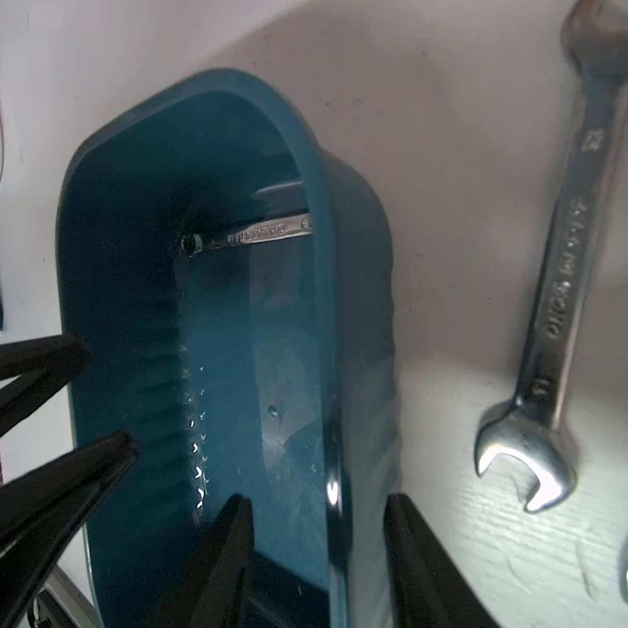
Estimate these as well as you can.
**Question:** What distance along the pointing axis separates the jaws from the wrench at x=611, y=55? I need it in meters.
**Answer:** approximately 0.054 meters

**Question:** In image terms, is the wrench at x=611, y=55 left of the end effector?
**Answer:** no

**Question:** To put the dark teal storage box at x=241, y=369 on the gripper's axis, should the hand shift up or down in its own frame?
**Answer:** down

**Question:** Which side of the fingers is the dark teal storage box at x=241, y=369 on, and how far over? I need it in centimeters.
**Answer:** left by 3.9 centimeters

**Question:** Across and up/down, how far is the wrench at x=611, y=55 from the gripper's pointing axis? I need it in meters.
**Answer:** right by 0.082 meters / up by 0.104 meters

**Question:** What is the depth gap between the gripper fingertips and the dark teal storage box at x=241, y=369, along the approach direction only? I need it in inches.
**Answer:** approximately 3.7 inches

